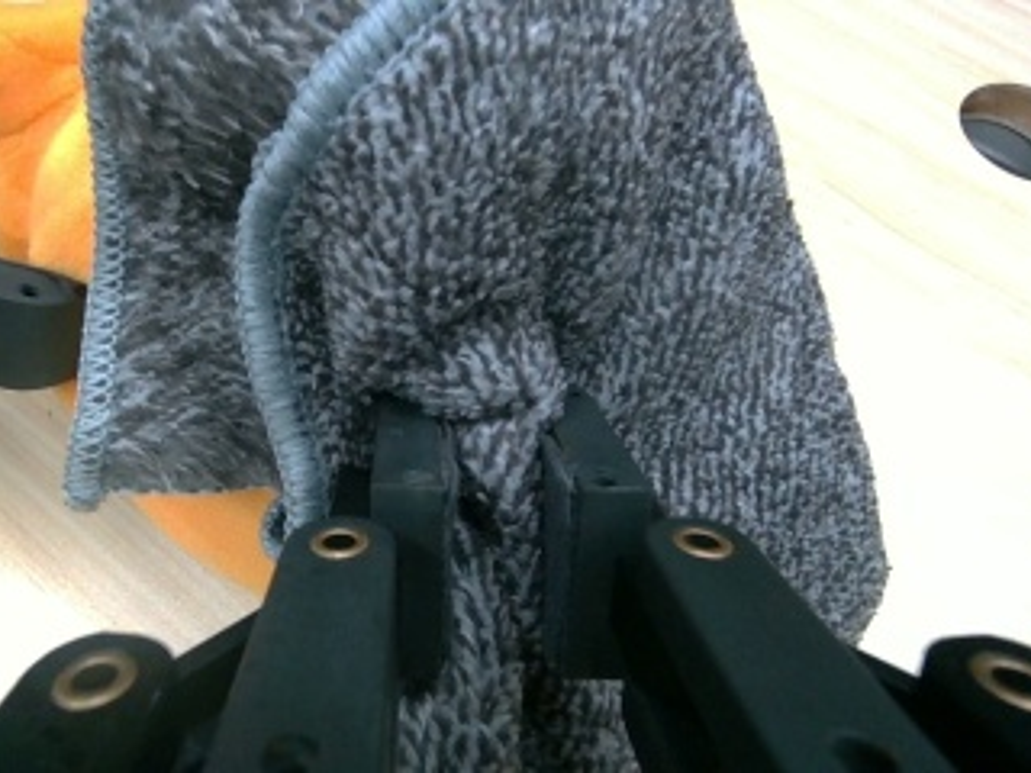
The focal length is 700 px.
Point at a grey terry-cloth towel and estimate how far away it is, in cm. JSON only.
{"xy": [446, 201], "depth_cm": 7.7}
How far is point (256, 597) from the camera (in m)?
0.185
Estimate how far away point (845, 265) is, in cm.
23.4
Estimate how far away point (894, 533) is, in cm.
19.6
